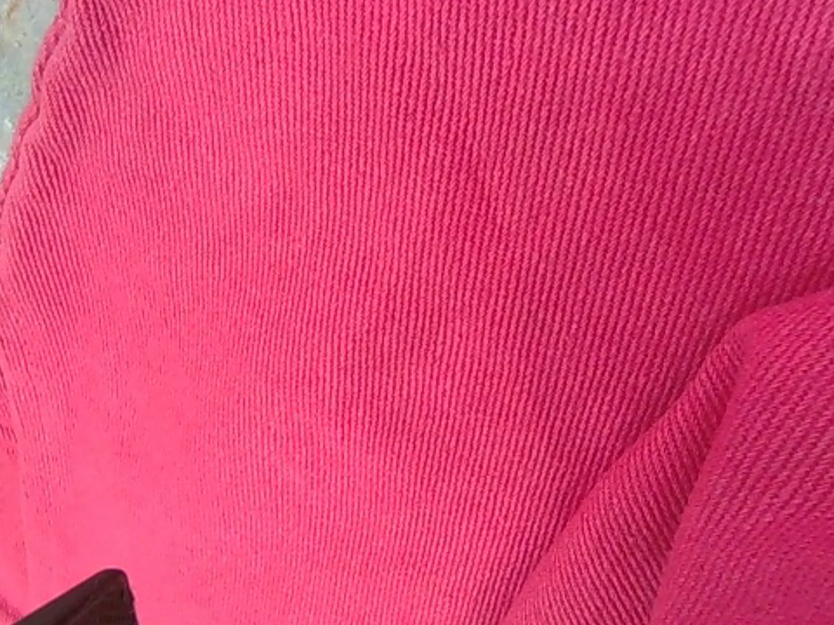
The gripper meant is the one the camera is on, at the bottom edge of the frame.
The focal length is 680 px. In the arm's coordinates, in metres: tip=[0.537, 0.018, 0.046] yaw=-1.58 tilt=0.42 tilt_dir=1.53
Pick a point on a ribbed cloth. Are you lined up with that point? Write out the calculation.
Ribbed cloth: at (480, 320)
Where the gripper would land: (507, 471)
Offset right in the image ≈ -0.005 m
Offset up in the image ≈ 0.030 m
Image right, in the arm's axes = (cos(yaw), sin(yaw)) = (cos(-1.58), sin(-1.58)) = (-0.009, -1.000)
Image up, in the arm's axes = (-sin(yaw), cos(yaw)) = (1.000, -0.009)
Move = offset right · image right + offset up · image up = -0.005 · (-0.009, -1.000) + 0.030 · (1.000, -0.009) = (0.030, 0.005) m
New position = tip + move = (0.537, 0.018) + (0.030, 0.005) = (0.567, 0.023) m
Distance to move = √(0.030² + 0.005²) = 0.030 m
Lined up (within 0.02 m)? 0.030 ≥ 0.02, so no
